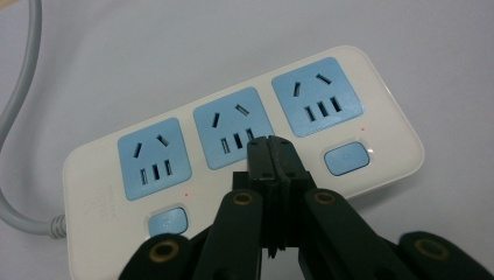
How much is the width of the blue switch seen at (345, 159)?
Answer: 1.1 centimeters, roughly.
length the blue switch seen at (345, 159) please
Answer: Around 1.8 centimeters, longest side.
